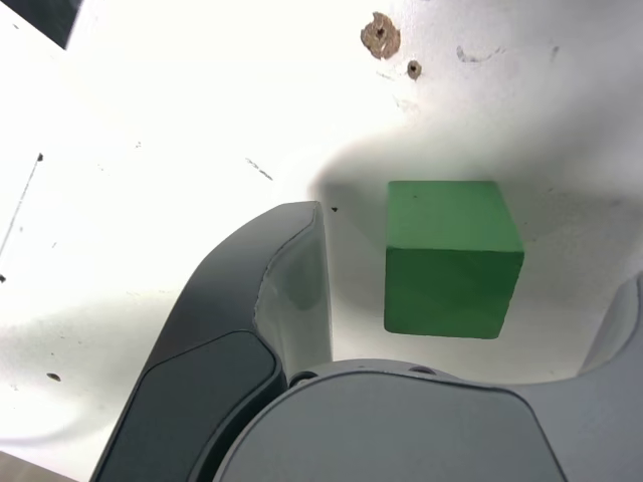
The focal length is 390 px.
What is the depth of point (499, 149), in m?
0.134
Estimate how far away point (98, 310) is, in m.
0.228
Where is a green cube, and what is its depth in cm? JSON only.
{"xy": [453, 259], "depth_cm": 11.5}
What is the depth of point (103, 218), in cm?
18.1
